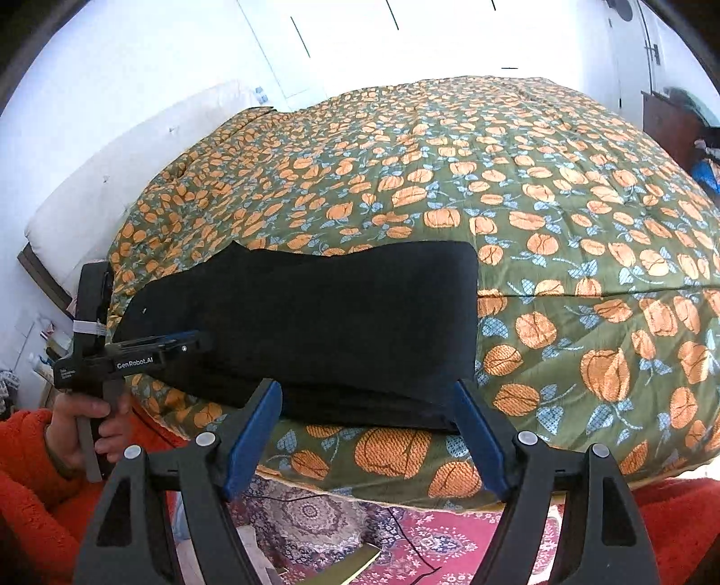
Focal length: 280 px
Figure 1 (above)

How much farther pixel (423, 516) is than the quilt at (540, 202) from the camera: 18.6 cm.
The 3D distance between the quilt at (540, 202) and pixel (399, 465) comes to 36.2 cm.
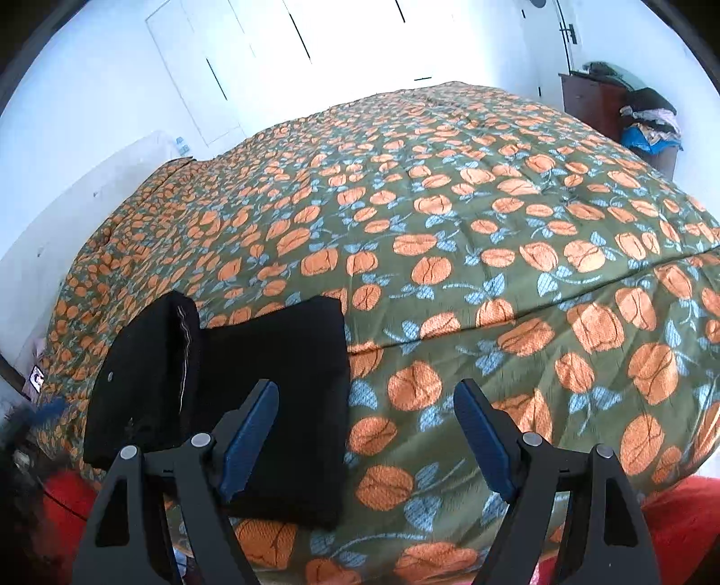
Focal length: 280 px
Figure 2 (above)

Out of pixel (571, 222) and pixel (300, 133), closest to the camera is pixel (571, 222).
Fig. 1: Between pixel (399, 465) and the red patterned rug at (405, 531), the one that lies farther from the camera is the red patterned rug at (405, 531).
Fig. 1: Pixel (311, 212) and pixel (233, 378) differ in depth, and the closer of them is pixel (233, 378).
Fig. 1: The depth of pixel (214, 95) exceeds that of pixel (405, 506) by 92.9 cm.
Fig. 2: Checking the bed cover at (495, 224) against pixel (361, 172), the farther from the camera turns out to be pixel (361, 172).
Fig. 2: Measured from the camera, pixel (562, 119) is 49.3 cm away.
